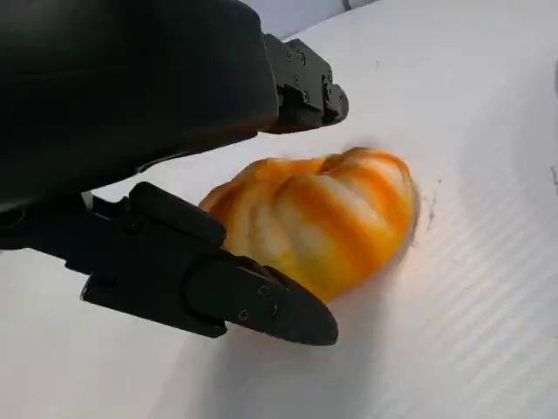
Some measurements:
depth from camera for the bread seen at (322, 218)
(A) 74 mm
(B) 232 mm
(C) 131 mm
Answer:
C
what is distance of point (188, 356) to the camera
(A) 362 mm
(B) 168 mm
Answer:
B
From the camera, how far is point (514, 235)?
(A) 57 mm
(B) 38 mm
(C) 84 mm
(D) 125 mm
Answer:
D
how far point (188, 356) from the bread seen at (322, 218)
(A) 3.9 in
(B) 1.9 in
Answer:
A
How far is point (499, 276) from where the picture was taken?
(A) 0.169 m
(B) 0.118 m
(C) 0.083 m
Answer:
B
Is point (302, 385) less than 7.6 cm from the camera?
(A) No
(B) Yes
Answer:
A
